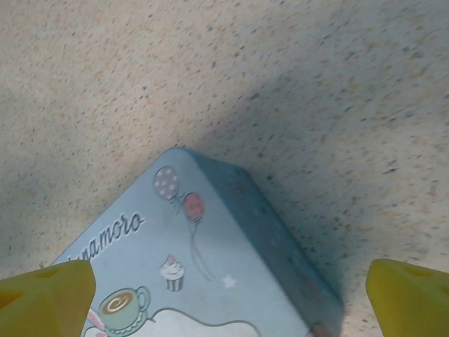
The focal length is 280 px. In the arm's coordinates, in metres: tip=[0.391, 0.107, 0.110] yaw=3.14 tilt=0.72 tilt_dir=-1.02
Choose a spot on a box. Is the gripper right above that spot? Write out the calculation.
Box: pixel (192, 254)
Spot straight below the gripper: (256, 259)
Error right in the picture ≈ -0.031 m
Error up in the picture ≈ 0.000 m
Picture right, in the arm's axes = (cos(yaw), sin(yaw)) = (cos(3.14), sin(3.14)) = (-1.000, 0.002)
Picture up, in the arm's axes = (-sin(yaw), cos(yaw)) = (-0.002, -1.000)
Move = error right × picture right + error up × picture up = -0.031 × (-1.000, 0.002) + 0.000 × (-0.002, -1.000) = (0.031, 0.000) m
New position = tip + move = (0.391, 0.107) + (0.031, 0.000) = (0.422, 0.107) m
Length of the move = √(0.031² + 0.000²) = 0.031 m
Lined up (within 0.02 m)? 0.031 ≥ 0.02, so no
